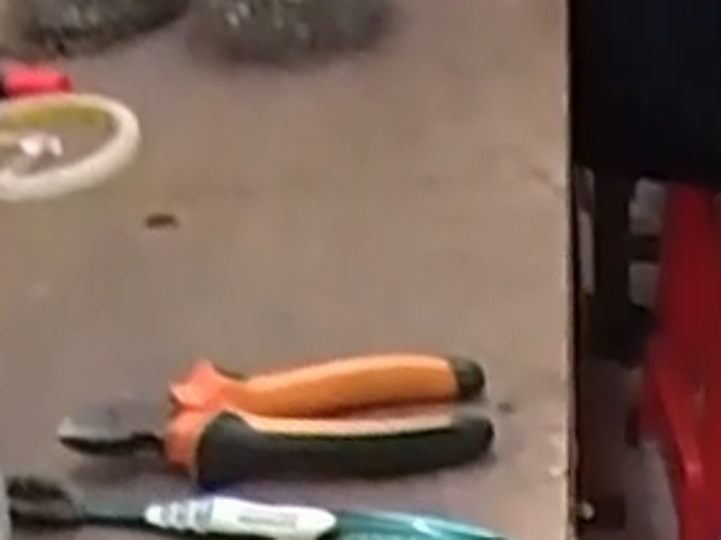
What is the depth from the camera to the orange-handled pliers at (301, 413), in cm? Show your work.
Edges: (58, 436), (493, 422)
Actual size across the line of sight ≈ 16.3 cm
Size in the image = sqrt((493 - 58)^2 + (436 - 422)^2) = 435 px
Focal length ≈ 1610 px
Depth = focal length * actual size / size in the image = 1610 * 16.3 / 435 = 60.3 cm
